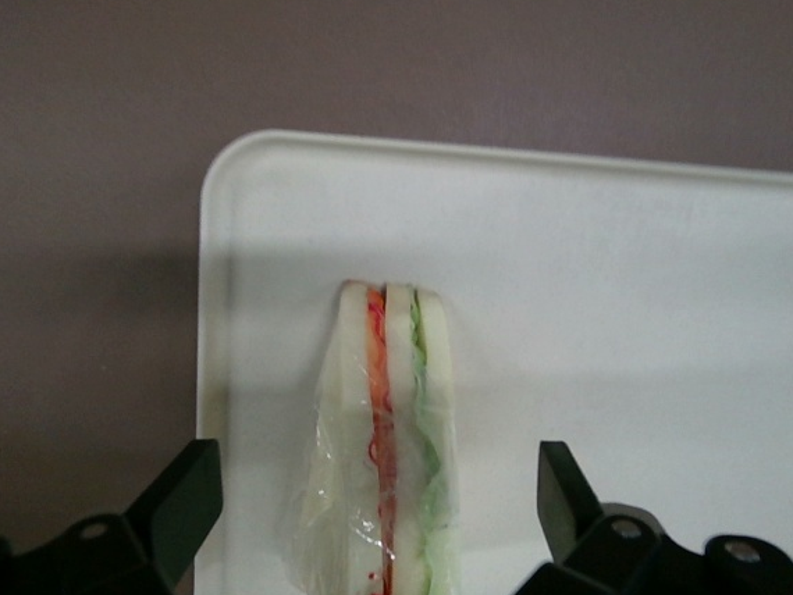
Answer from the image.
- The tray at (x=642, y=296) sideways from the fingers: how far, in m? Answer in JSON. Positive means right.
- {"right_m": 0.122}
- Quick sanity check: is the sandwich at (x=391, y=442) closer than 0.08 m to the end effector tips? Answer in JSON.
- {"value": true}
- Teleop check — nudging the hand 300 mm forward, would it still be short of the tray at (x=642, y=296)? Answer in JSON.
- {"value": false}
